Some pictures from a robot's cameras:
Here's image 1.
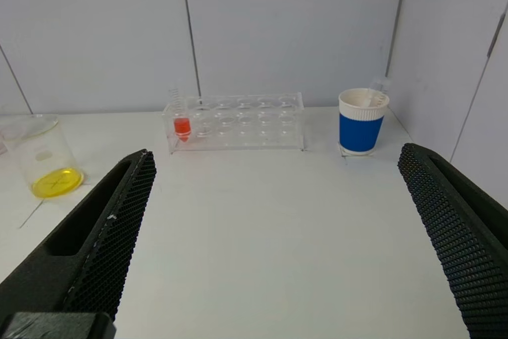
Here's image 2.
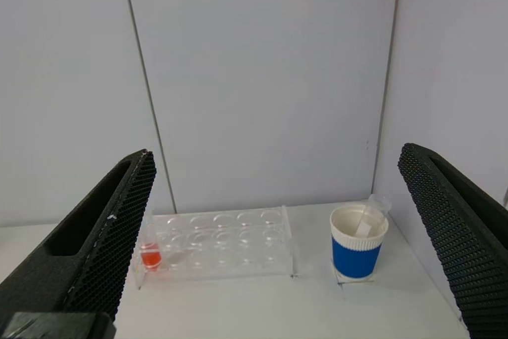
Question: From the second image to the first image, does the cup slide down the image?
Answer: No

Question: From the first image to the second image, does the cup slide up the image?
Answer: No

